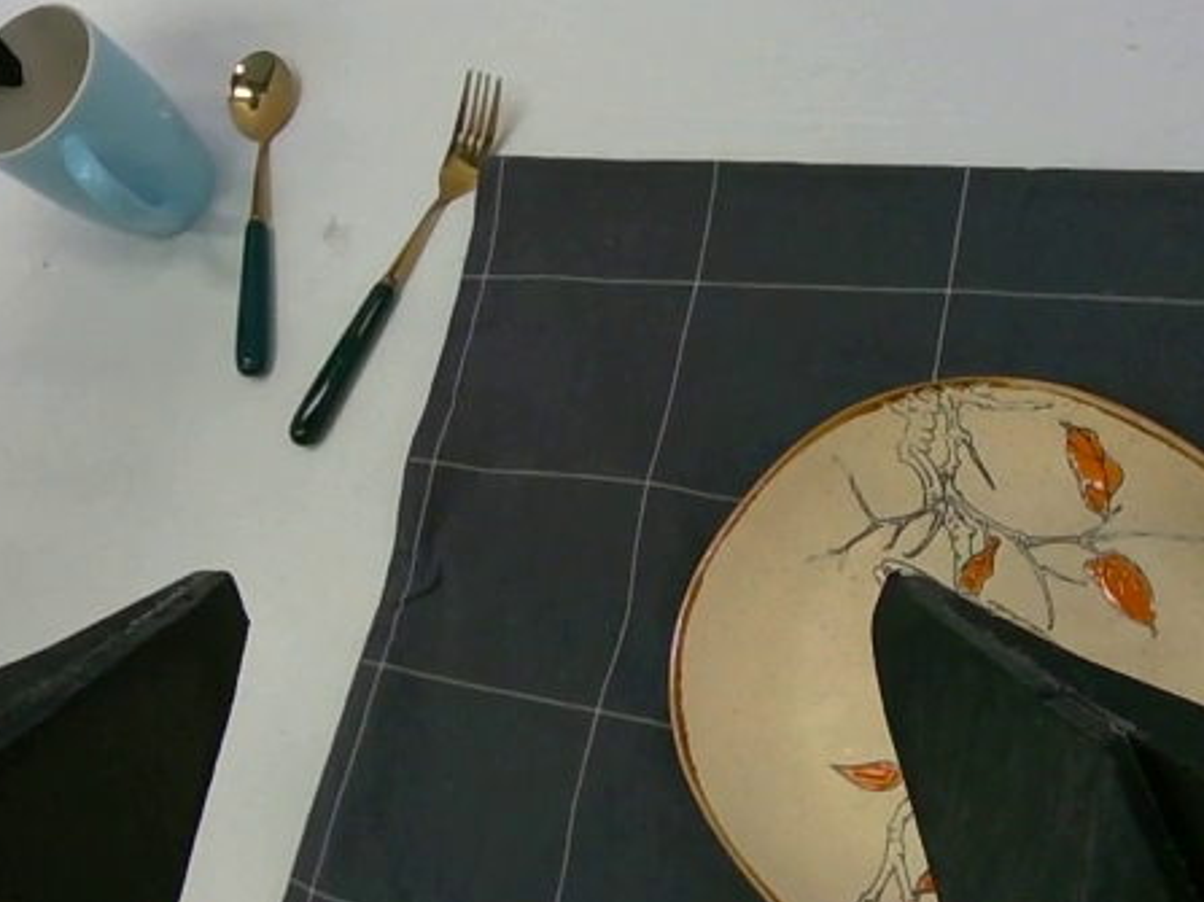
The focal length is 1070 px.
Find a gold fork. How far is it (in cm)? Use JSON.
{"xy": [480, 103], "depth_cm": 50.4}
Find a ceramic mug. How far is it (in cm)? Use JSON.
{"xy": [90, 135], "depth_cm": 47.3}
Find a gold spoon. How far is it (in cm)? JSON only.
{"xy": [265, 84], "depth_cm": 54.4}
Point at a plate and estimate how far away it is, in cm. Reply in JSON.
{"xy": [1065, 512], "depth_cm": 34.8}
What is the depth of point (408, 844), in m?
0.40
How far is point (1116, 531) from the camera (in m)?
0.34
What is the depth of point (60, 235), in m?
0.59
